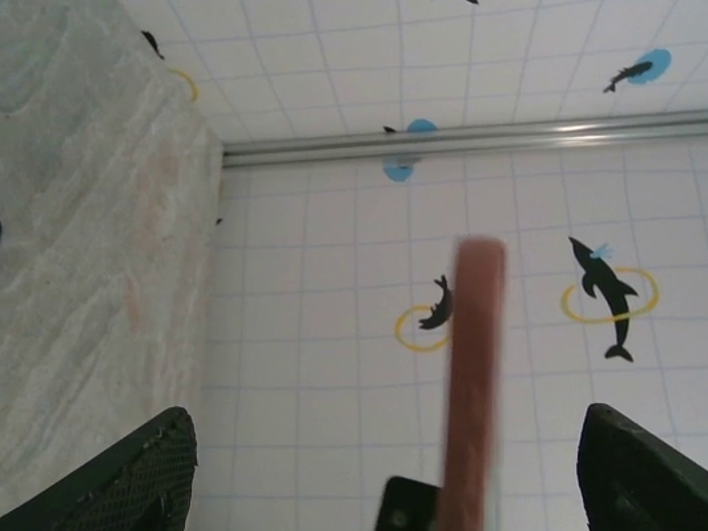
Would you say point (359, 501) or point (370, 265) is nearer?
point (359, 501)

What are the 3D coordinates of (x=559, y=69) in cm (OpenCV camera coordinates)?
(27.2, -25.9, 66.9)

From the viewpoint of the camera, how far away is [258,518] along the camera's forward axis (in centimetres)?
69.9

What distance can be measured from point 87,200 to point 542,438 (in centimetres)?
60.2

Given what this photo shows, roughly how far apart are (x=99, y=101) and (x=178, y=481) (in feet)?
1.634

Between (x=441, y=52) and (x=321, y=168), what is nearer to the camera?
(x=441, y=52)

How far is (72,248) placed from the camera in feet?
1.489

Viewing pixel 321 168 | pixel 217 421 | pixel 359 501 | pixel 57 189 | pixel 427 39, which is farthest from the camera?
pixel 321 168

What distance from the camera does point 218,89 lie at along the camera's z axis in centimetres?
71.4

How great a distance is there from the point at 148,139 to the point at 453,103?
413mm

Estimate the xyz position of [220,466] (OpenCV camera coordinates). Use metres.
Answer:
(-0.182, 0.275, 0.726)

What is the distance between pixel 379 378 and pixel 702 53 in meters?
0.600

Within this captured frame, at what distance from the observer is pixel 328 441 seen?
0.718m

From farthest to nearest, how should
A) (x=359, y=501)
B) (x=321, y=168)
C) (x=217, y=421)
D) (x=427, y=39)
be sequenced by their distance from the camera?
(x=321, y=168), (x=217, y=421), (x=359, y=501), (x=427, y=39)

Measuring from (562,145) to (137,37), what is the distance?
599mm

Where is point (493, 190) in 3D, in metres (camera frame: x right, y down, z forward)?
(0.214, -0.115, 0.791)

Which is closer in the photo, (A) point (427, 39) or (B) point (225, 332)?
(A) point (427, 39)

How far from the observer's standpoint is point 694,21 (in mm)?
586

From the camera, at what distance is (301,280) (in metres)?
0.794

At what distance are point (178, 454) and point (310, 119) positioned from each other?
2.406 feet

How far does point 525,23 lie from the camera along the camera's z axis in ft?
1.942

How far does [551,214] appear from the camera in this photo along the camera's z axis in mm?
766

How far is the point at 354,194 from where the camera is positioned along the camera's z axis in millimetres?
822
